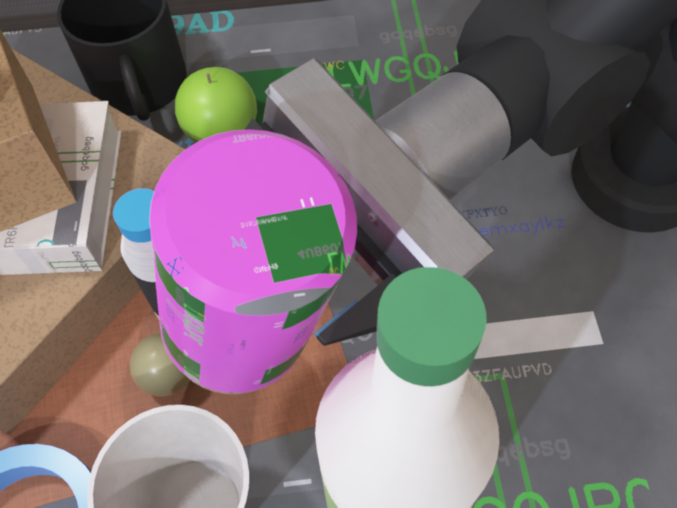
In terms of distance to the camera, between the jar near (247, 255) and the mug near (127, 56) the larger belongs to the mug.
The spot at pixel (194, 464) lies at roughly 47.7 cm from the camera.
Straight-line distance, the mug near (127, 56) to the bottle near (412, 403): 43.7 cm.
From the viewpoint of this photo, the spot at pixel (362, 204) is 35.3 cm away.
